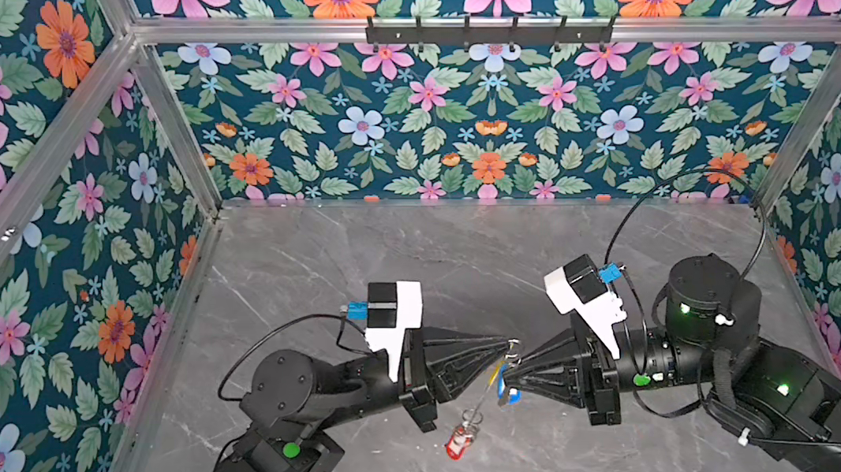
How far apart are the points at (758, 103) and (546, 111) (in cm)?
39.6
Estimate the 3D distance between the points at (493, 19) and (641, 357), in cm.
66.2
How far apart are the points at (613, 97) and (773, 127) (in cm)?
33.2
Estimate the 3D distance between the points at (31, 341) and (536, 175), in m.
0.910
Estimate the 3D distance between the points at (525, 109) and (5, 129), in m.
0.795
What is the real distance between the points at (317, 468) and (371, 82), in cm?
72.7
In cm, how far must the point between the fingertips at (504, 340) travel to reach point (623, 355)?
10.9
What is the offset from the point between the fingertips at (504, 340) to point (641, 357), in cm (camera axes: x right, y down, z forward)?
12.2, 1.2, -2.3
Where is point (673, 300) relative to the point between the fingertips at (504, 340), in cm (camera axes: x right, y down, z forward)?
13.7, -4.3, -6.0
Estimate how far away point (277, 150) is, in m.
1.163
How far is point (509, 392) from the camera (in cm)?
57.1
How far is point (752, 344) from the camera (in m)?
0.510
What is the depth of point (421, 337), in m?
0.541
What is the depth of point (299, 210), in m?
1.226
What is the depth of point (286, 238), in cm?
118.3
